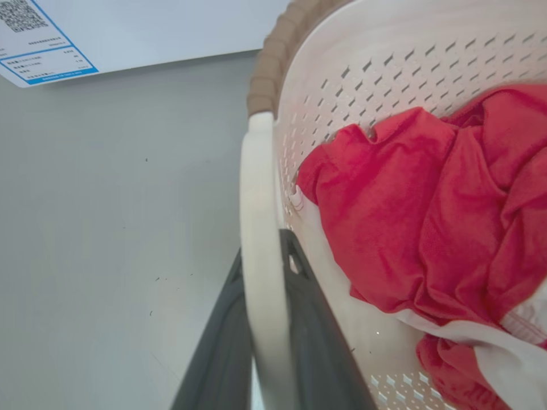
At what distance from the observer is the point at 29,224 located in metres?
0.236

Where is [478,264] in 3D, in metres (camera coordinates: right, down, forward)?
(0.116, 0.034, 0.153)

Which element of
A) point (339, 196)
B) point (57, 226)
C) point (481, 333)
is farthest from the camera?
point (57, 226)

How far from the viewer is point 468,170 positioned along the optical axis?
160 millimetres

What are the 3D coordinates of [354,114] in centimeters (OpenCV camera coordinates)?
(5.0, -5.6, 17.5)

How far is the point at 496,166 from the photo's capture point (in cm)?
15.9

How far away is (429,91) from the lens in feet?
0.575

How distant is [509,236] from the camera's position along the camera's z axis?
14.5 cm

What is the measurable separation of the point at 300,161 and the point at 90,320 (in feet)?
0.689

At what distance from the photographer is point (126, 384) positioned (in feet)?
0.688

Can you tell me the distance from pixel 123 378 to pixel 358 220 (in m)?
0.216

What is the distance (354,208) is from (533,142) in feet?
0.352

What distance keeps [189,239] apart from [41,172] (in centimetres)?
14.8

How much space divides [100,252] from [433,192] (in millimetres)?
255

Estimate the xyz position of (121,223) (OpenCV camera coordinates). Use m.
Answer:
(-0.129, 0.016, 0.235)

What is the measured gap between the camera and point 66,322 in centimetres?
22.0

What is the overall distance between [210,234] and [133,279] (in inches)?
2.85

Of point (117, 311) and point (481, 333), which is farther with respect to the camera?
point (117, 311)

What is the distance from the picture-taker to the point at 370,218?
0.554 feet

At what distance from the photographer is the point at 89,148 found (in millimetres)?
245

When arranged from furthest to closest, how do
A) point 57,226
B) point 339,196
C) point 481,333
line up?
point 57,226, point 339,196, point 481,333

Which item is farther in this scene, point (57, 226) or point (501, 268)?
point (57, 226)

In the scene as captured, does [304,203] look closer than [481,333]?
No
